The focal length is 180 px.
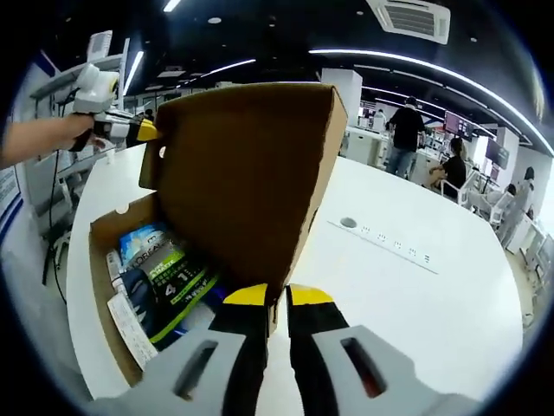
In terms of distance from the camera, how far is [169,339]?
0.109 m

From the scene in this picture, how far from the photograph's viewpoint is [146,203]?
0.274m

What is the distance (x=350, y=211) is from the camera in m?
0.443

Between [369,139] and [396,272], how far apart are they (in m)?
2.857

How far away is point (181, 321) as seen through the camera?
0.424 feet

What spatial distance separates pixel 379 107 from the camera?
4.867m

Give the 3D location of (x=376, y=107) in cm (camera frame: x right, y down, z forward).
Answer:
(339.3, -330.9, 492.6)

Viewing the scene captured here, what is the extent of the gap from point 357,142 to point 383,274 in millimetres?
2903

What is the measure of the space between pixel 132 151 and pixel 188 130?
1.271 m

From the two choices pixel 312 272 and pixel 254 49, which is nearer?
pixel 312 272

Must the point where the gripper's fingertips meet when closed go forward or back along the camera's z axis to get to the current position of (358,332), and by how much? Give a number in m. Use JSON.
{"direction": "back", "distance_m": 0.075}

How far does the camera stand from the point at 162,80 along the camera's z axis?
4284mm

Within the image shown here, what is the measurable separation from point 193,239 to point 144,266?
0.086 metres

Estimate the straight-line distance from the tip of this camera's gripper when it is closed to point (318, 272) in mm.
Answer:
165

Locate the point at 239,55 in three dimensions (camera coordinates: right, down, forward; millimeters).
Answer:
(-1061, -4151, 3718)

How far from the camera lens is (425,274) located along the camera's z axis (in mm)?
253

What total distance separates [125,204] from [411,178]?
3.103 metres

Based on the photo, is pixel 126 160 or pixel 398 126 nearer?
pixel 126 160

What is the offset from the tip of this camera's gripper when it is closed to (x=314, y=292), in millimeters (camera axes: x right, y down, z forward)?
(10, -6, -34)

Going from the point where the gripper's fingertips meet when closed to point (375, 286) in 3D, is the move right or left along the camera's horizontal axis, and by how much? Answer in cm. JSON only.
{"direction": "right", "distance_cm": 14.7}

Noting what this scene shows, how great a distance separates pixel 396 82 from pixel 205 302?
639.3 cm

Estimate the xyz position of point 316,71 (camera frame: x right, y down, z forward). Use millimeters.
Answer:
(1228, -4225, 4571)

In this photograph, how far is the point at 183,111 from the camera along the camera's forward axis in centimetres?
21.7

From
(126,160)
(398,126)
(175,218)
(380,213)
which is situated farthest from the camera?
(398,126)

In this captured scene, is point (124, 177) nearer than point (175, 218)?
No

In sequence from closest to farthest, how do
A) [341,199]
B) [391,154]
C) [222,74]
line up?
[341,199], [391,154], [222,74]

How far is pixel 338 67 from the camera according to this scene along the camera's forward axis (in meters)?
4.046
